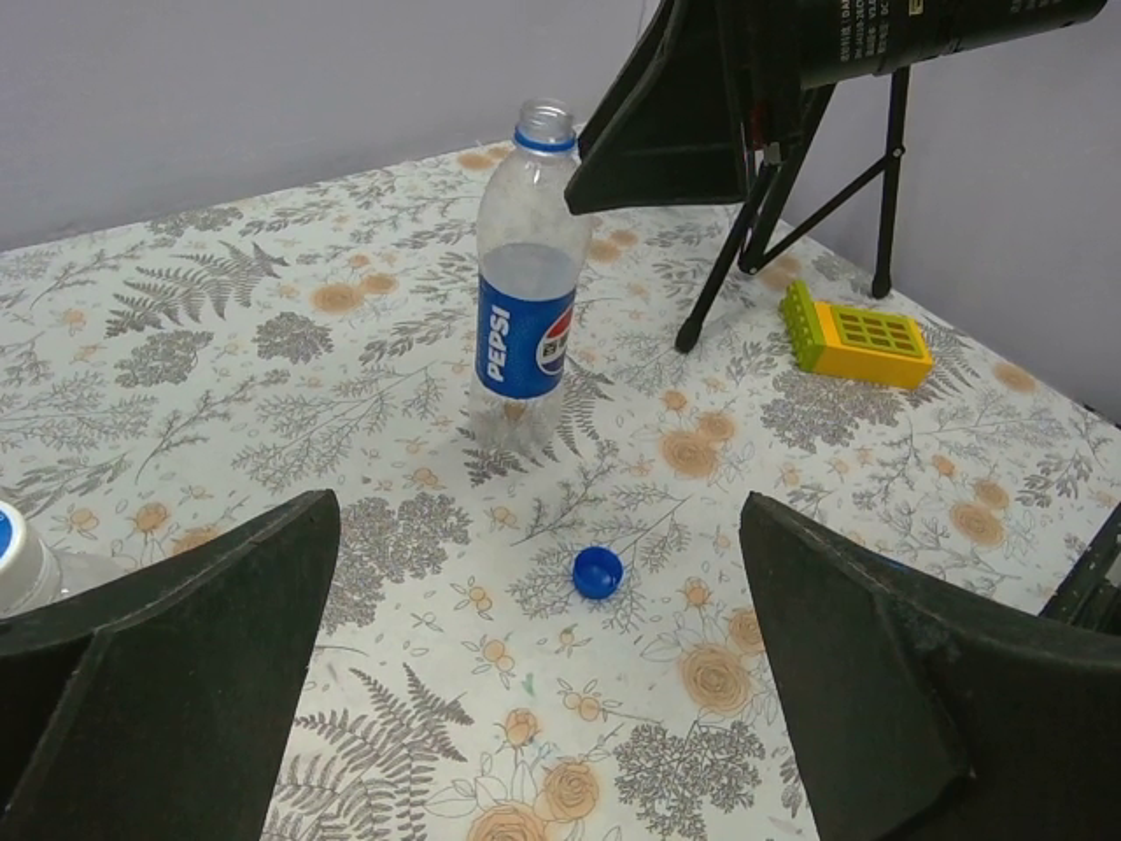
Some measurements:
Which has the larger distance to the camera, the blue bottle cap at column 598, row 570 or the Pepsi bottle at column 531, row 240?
The farther one is the blue bottle cap.
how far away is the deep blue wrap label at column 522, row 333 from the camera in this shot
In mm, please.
The deep blue wrap label at column 522, row 333 sits about 395 mm away.
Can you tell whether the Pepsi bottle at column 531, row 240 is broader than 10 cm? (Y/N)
N
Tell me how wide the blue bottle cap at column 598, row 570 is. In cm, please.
I'd say 3.0 cm.
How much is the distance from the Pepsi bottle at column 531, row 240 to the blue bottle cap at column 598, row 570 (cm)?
Roughly 19.8 cm in a straight line.
